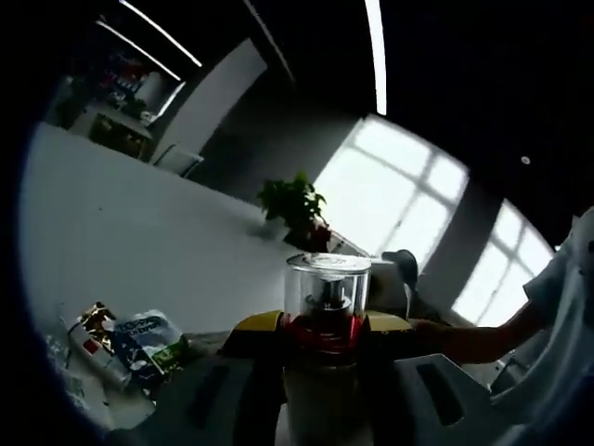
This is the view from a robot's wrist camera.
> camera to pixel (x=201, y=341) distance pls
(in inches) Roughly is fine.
7 inches, roughly.
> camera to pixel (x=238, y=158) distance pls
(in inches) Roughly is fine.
104 inches, roughly.
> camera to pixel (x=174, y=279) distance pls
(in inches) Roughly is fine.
11 inches, roughly.
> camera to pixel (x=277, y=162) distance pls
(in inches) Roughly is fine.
100 inches, roughly.
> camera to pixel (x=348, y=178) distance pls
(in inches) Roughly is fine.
95 inches, roughly.
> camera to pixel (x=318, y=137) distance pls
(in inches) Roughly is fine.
97 inches, roughly.
